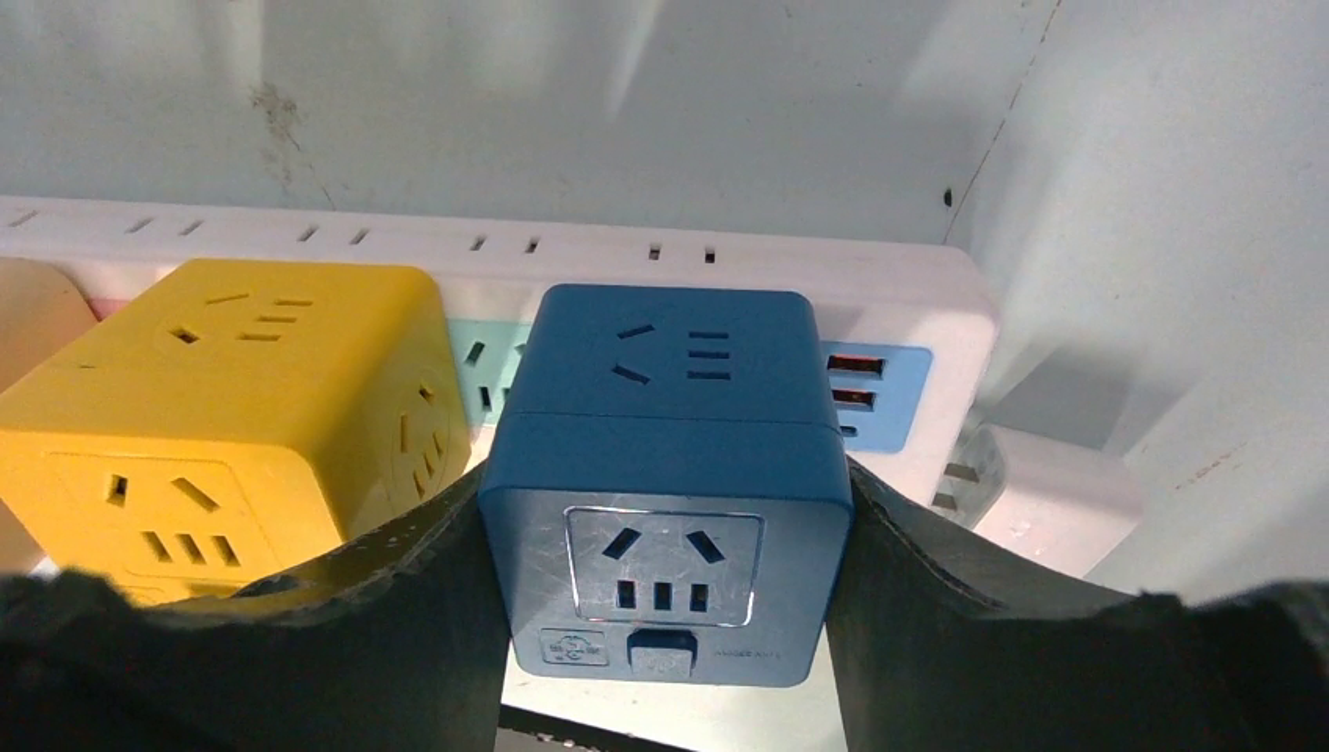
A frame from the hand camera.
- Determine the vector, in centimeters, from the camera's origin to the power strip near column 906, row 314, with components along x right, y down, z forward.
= (5.2, -1.4, 14.7)
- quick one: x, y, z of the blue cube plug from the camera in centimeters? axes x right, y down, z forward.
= (0.0, 1.9, 10.0)
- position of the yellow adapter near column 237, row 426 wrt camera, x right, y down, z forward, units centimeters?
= (-6.7, 0.8, 10.4)
